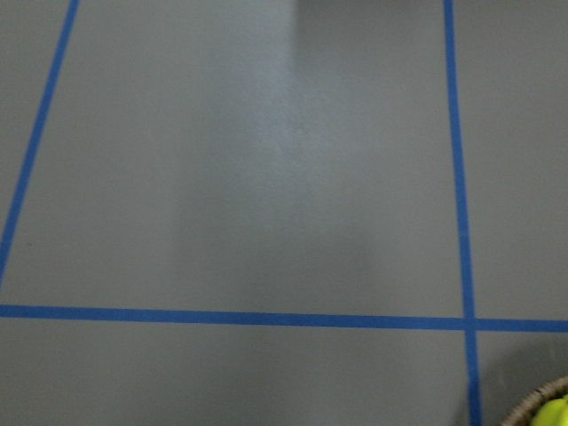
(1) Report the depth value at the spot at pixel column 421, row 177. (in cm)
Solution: Approx. 38.1 centimetres.
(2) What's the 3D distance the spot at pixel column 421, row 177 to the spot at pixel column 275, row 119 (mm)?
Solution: Approx. 148 millimetres.
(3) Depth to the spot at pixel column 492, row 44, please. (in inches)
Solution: Approx. 16.7 inches.
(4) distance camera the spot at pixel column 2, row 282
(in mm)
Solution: Approx. 345 millimetres.
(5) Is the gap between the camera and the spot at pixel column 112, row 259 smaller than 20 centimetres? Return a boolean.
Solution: False
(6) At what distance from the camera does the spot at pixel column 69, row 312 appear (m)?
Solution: Approx. 0.340 metres.
